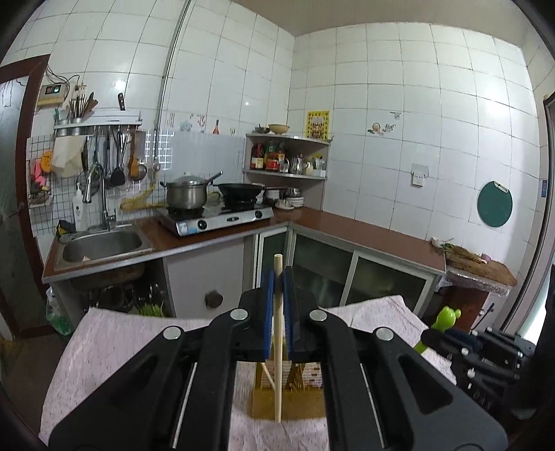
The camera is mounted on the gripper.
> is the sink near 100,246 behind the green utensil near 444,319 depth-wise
Yes.
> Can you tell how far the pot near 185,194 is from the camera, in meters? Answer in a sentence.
From the viewpoint of this photo, the pot near 185,194 is 1.085 m away.
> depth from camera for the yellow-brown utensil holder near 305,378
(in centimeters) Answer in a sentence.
The estimated depth of the yellow-brown utensil holder near 305,378 from the camera is 32.5 cm.
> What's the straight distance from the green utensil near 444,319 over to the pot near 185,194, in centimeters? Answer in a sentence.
Measured point to point, the green utensil near 444,319 and the pot near 185,194 are 117.6 cm apart.
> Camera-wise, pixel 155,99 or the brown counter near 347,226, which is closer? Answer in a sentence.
Out of pixel 155,99 and the brown counter near 347,226, closest to the camera is pixel 155,99.
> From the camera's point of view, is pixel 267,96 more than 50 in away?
Yes.
